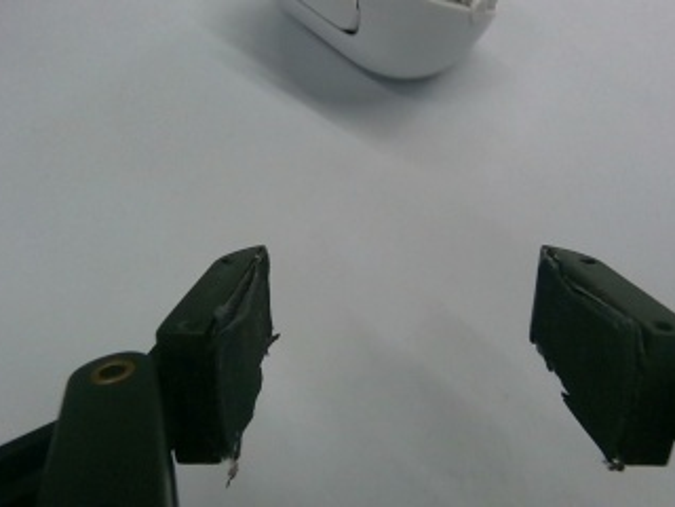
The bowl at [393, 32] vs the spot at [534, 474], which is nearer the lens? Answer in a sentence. That's the spot at [534, 474].
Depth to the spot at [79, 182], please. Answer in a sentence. The spot at [79, 182] sits about 20.5 centimeters away.
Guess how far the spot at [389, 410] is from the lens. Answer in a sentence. It's about 15.2 centimeters away.
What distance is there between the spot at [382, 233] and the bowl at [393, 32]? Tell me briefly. About 8.3 centimeters, straight-line.
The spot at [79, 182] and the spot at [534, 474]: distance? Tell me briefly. About 21.1 centimeters apart.
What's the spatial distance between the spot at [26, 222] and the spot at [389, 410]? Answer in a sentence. I'd say 16.5 centimeters.
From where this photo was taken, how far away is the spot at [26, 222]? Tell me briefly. 19.6 centimeters or so.
